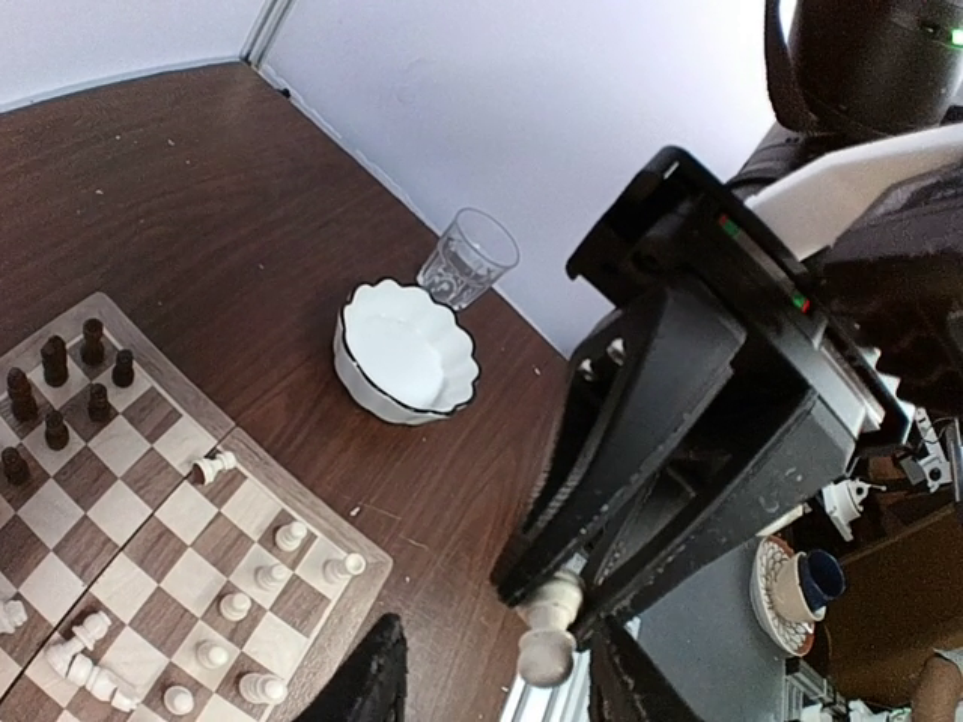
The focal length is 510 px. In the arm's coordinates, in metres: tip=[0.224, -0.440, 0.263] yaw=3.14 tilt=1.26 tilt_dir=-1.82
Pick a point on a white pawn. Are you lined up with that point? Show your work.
White pawn: pixel (259, 688)
Going straight down, the gripper lands at: (259, 689)
Offset right in the image ≈ 0.000 m
Offset up in the image ≈ 0.000 m
Image right, in the arm's axes = (cos(yaw), sin(yaw)) = (cos(3.14), sin(3.14)) = (-1.000, 0.002)
Image up, in the arm's axes = (-sin(yaw), cos(yaw)) = (-0.002, -1.000)
Move = offset right · image right + offset up · image up = 0.000 · (-1.000, 0.002) + 0.000 · (-0.002, -1.000) = (0.000, 0.000) m
Target = tip + move = (0.224, -0.440) + (0.000, 0.000) = (0.224, -0.440) m
Distance to move = √(0.000² + 0.000²) = 0.000 m
Lined up (within 0.02 m)? 0.000 < 0.02, so yes
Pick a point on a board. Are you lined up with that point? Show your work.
Board: pixel (112, 530)
Going straight down, the gripper lands at: (259, 689)
Offset right in the image ≈ -0.105 m
Offset up in the image ≈ 0.060 m
Image right, in the arm's axes = (cos(yaw), sin(yaw)) = (cos(3.14), sin(3.14)) = (-1.000, 0.002)
Image up, in the arm's axes = (-sin(yaw), cos(yaw)) = (-0.002, -1.000)
Move = offset right · image right + offset up · image up = -0.105 · (-1.000, 0.002) + 0.060 · (-0.002, -1.000) = (0.105, -0.060) m
Target = tip + move = (0.224, -0.440) + (0.105, -0.060) = (0.329, -0.500) m
Distance to move = √(0.105² + (-0.060)²) = 0.121 m
Lined up (within 0.02 m)? 0.121 ≥ 0.02, so no
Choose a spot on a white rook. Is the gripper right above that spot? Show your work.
White rook: pixel (339, 570)
Going straight down, the gripper lands at: (259, 689)
Offset right in the image ≈ 0.033 m
Offset up in the image ≈ 0.082 m
Image right, in the arm's axes = (cos(yaw), sin(yaw)) = (cos(3.14), sin(3.14)) = (-1.000, 0.002)
Image up, in the arm's axes = (-sin(yaw), cos(yaw)) = (-0.002, -1.000)
Move = offset right · image right + offset up · image up = 0.033 · (-1.000, 0.002) + 0.082 · (-0.002, -1.000) = (-0.033, -0.082) m
Target = tip + move = (0.224, -0.440) + (-0.033, -0.082) = (0.191, -0.522) m
Distance to move = √((-0.033)² + (-0.082)²) = 0.088 m
Lined up (within 0.02 m)? 0.088 ≥ 0.02, so no
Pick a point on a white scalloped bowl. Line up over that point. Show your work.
White scalloped bowl: pixel (407, 364)
Going straight down, the gripper lands at: (259, 689)
Offset right in the image ≈ 0.067 m
Offset up in the image ≈ 0.298 m
Image right, in the arm's axes = (cos(yaw), sin(yaw)) = (cos(3.14), sin(3.14)) = (-1.000, 0.002)
Image up, in the arm's axes = (-sin(yaw), cos(yaw)) = (-0.002, -1.000)
Move = offset right · image right + offset up · image up = 0.067 · (-1.000, 0.002) + 0.298 · (-0.002, -1.000) = (-0.068, -0.298) m
Target = tip + move = (0.224, -0.440) + (-0.068, -0.298) = (0.156, -0.738) m
Distance to move = √((-0.068)² + (-0.298)²) = 0.306 m
Lined up to begin with (within 0.02 m)? 0.306 ≥ 0.02, so no
